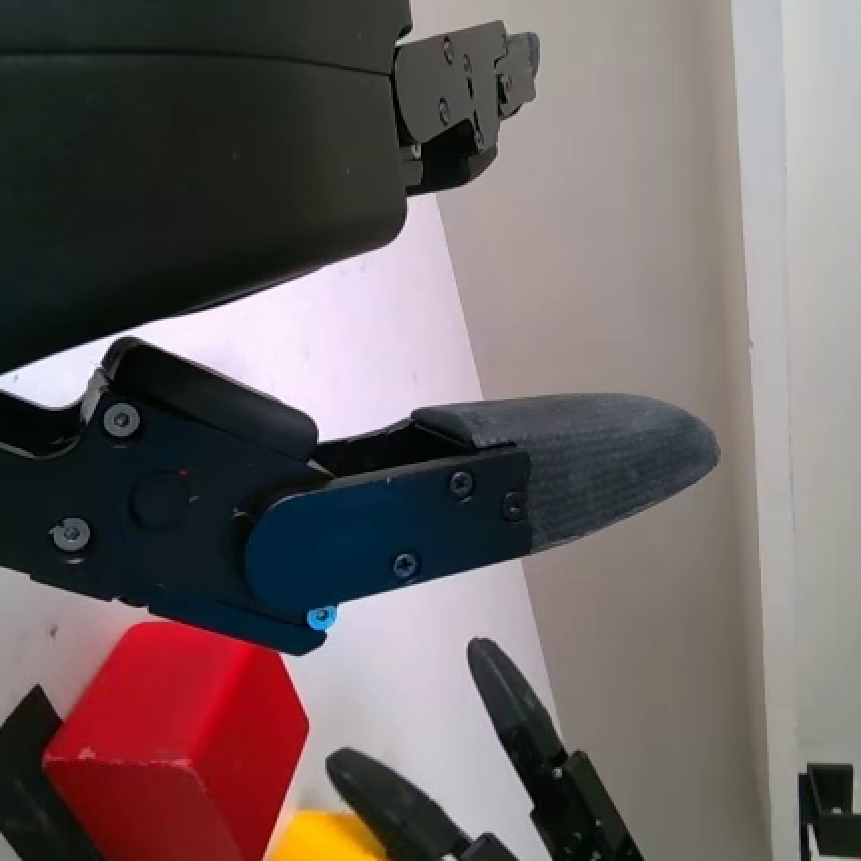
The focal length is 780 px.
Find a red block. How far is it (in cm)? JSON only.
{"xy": [174, 754], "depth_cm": 16.9}
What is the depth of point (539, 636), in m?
0.643
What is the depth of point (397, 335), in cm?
42.2
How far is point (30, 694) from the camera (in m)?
0.187
